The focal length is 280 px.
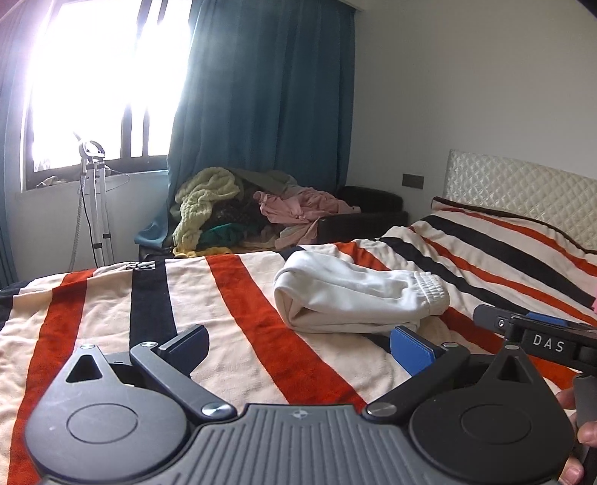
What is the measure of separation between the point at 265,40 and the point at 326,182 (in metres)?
1.261

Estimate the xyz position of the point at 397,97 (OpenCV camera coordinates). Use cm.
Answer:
(70.9, -106.3, 177.5)

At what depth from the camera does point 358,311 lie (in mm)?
521

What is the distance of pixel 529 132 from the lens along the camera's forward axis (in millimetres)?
1040

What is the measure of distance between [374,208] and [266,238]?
86.9 centimetres

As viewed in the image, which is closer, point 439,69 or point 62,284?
point 62,284

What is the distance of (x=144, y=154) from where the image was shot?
1691 mm

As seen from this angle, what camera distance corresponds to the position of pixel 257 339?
49.1 cm

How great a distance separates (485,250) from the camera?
0.959 m

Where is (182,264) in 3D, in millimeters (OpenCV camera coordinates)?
(-339, 60, 777)

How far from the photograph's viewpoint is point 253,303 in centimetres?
63.6

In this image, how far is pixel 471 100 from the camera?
130.9 centimetres

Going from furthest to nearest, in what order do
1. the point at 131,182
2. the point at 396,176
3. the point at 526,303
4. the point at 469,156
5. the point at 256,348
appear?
the point at 396,176 → the point at 131,182 → the point at 469,156 → the point at 526,303 → the point at 256,348

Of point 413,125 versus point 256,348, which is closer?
point 256,348

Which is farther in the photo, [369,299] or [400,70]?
[400,70]

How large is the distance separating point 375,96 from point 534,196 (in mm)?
1398

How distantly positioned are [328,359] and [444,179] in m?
1.449

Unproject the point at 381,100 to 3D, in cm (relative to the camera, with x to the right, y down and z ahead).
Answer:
(62.5, -108.5, 190.3)

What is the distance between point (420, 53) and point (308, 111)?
3.161ft

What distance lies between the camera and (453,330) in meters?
0.559

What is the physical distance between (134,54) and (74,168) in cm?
90.5

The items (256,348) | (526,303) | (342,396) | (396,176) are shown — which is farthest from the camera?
(396,176)

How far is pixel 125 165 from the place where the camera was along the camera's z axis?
5.304 ft
